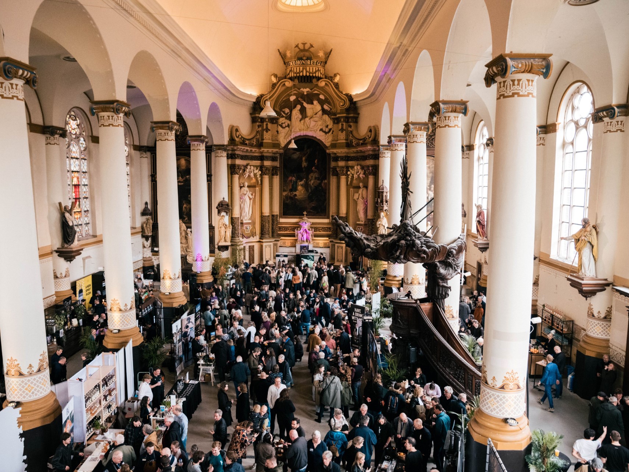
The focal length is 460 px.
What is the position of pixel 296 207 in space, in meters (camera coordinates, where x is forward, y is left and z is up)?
(24.95, 0.98, 1.56)

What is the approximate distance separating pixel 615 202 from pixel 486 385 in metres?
6.06

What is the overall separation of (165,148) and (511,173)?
10.2 meters

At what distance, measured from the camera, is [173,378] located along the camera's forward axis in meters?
11.4

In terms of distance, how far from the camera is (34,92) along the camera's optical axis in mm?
14228

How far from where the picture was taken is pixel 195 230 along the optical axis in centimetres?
1776

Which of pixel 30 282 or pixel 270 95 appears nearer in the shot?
pixel 30 282

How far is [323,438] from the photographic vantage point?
338 inches

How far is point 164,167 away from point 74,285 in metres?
5.92

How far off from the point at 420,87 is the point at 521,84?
655 centimetres

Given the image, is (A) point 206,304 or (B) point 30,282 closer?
(B) point 30,282

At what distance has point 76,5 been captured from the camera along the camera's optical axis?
879 cm

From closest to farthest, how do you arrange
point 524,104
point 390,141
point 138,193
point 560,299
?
point 524,104 → point 560,299 → point 390,141 → point 138,193

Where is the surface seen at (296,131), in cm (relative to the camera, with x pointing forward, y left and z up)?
(2397, 94, 542)

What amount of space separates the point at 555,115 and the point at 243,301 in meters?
12.1

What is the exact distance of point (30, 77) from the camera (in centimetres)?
721

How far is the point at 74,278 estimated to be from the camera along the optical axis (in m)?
16.3

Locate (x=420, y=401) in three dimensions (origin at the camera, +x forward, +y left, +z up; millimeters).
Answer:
(7805, -1767, -2751)

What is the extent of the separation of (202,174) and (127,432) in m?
11.4

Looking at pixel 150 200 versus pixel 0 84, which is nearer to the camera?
pixel 0 84

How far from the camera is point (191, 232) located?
22.1m

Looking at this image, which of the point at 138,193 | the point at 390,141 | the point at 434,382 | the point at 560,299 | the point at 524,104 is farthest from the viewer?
the point at 138,193

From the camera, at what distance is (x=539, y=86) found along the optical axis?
13.8 metres
